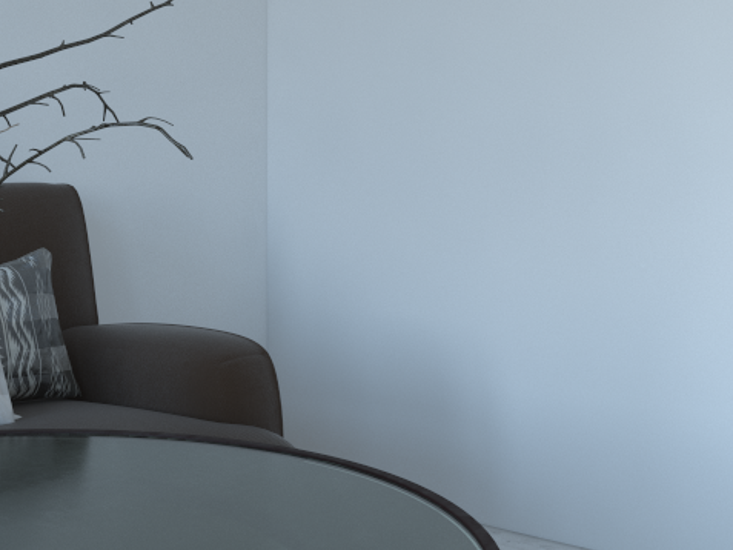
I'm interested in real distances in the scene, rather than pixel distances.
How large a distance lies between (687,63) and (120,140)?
1.36m

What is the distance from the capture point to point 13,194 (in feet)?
9.31

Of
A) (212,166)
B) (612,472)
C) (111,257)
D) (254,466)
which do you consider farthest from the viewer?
(212,166)

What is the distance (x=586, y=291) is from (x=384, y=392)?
668 millimetres

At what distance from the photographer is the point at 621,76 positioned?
9.67 ft

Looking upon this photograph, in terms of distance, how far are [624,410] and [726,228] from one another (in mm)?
484

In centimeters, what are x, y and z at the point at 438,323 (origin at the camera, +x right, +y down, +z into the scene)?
(18, 12, 335)

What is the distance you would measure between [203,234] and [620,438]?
3.93ft

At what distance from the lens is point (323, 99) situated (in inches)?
139

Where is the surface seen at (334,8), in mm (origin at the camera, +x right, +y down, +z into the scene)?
(-83, -684, 3477)

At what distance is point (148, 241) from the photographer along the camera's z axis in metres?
3.40

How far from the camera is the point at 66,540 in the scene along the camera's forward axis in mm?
1608

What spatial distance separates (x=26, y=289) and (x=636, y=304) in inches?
50.5

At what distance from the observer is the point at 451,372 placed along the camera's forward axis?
10.9ft

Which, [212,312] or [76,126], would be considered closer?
[76,126]

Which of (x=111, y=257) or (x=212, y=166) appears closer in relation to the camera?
(x=111, y=257)

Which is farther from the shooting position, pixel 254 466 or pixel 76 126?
pixel 76 126

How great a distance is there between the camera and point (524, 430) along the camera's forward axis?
321 centimetres

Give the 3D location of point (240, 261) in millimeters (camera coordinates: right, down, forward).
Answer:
(-331, -36, 3639)

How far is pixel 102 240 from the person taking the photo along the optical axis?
3290 millimetres

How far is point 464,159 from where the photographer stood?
3.25m

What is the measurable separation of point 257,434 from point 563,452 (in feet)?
3.07

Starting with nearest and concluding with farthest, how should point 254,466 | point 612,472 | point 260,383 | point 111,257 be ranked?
point 254,466 < point 260,383 < point 612,472 < point 111,257
